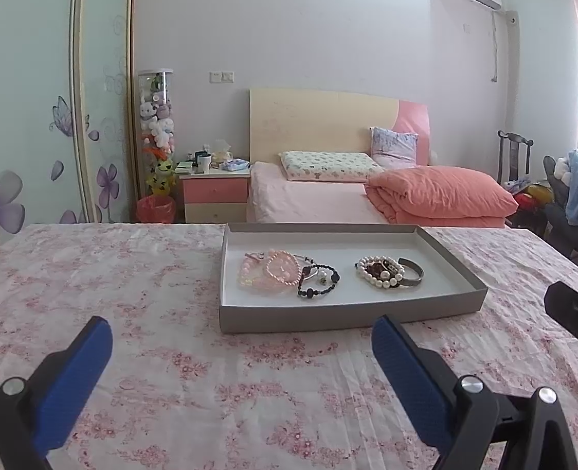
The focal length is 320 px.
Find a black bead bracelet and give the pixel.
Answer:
[317, 282]

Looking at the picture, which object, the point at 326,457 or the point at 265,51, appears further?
the point at 265,51

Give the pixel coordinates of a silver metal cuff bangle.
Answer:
(414, 272)

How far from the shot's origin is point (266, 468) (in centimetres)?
17.1

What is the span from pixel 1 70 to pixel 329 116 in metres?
2.044

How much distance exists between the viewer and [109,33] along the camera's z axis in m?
1.415

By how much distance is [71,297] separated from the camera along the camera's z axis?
12.15 inches

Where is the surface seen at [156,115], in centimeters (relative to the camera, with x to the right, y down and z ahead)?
(-87.0, -80.7, 187.3)

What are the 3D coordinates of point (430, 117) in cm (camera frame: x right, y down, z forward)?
(124.5, -98.6, 238.8)

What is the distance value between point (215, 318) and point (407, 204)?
1.133 meters

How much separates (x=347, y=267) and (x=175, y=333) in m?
0.243

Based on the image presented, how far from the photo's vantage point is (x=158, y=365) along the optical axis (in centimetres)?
24.5

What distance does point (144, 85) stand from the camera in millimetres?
1818

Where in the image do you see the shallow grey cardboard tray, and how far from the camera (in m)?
(347, 313), 0.303 m

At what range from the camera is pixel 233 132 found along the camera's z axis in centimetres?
220.2

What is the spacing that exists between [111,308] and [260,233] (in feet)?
0.796

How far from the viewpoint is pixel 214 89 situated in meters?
2.052

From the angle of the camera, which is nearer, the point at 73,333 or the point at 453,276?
the point at 73,333

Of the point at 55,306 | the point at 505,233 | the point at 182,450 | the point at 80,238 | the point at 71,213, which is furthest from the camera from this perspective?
the point at 71,213

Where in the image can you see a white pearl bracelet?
(381, 275)

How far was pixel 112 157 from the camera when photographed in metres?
1.698

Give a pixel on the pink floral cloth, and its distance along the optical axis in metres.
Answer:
(142, 288), 0.350 metres
